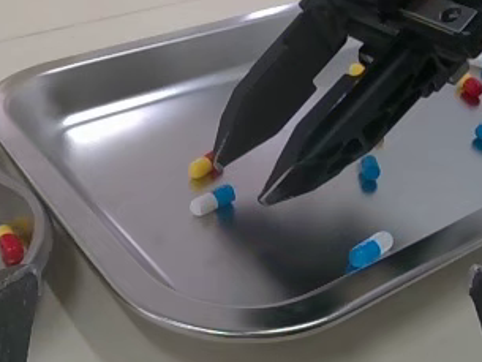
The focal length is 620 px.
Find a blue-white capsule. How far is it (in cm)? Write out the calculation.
Location: (220, 198)
Opposite edges: (191, 211), (234, 191)
Span in pixels = √((234 − 191)² + (211 − 191)²) = 47 px
Actual span ≈ 2.0 cm
Distance = focal length × actual span / span in pixels = 620 × 2.0 / 47 = 26.4 cm
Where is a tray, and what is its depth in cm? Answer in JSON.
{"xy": [103, 130], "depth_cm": 30.2}
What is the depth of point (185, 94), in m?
0.33
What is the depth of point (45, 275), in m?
0.22
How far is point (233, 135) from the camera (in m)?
0.23
